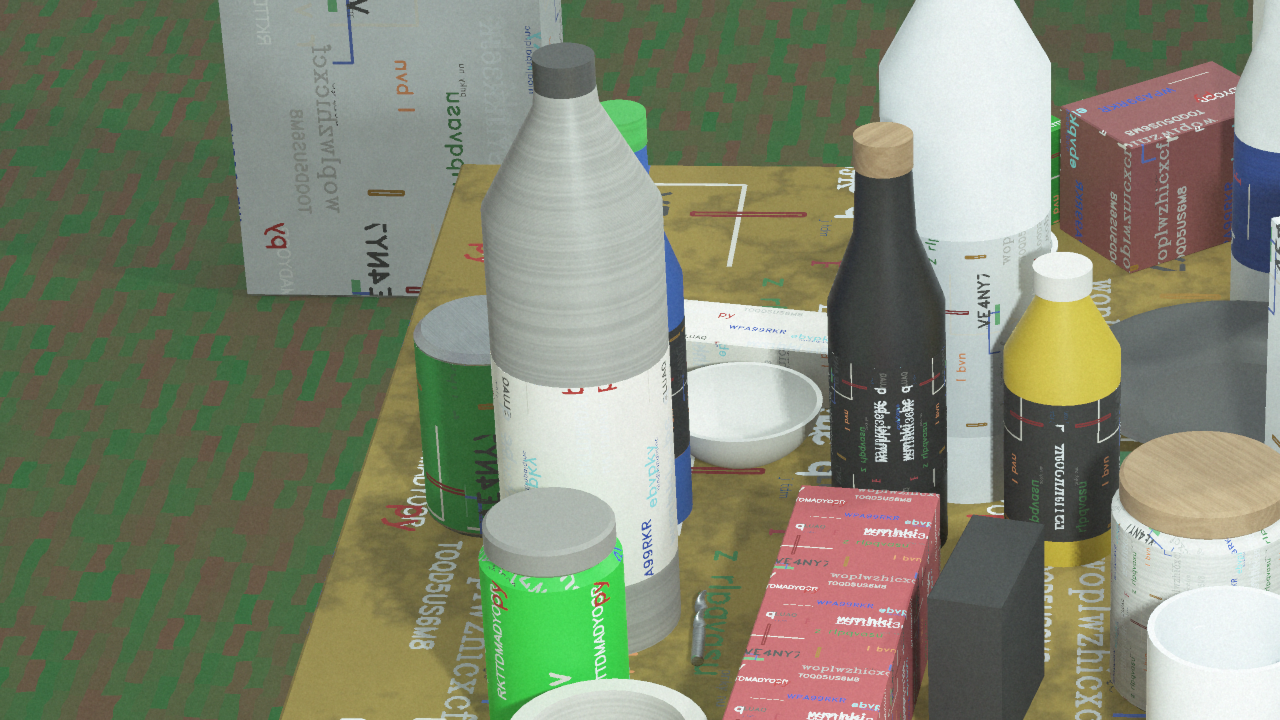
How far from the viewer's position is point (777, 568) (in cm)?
206.8

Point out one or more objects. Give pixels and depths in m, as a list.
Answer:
- bowl (749,413): 2.333 m

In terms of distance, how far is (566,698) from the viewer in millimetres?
2014

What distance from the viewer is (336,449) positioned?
3726 mm

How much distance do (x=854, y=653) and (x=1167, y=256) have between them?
1.851ft

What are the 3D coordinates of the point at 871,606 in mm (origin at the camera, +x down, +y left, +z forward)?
(118, -110, 2034)

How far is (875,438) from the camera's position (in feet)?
7.107

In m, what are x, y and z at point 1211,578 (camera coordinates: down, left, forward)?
(0.103, -0.269, 2.009)

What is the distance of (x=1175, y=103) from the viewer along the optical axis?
2.486m

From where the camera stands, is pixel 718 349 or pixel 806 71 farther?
pixel 806 71

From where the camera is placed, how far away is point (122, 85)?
4426 millimetres

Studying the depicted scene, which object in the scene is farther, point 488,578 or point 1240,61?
point 1240,61

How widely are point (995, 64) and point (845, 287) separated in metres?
0.135

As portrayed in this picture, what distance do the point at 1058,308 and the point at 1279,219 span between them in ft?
0.406

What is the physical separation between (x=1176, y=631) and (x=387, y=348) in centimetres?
200.0

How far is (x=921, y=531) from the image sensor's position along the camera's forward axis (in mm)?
2093

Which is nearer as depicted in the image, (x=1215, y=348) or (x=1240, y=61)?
(x=1215, y=348)

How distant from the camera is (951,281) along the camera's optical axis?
219.0cm
